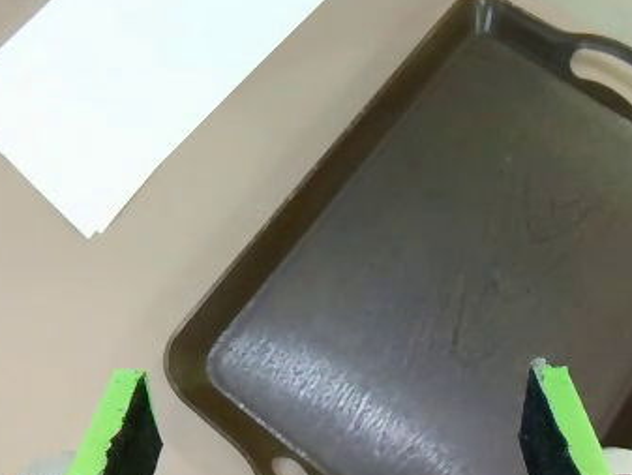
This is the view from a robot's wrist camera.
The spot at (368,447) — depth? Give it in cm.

39.6 centimeters.

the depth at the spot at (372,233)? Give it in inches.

17.3 inches.

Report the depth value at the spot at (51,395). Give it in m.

0.416 meters.

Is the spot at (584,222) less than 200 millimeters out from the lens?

No.

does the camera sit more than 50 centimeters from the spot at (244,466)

No.

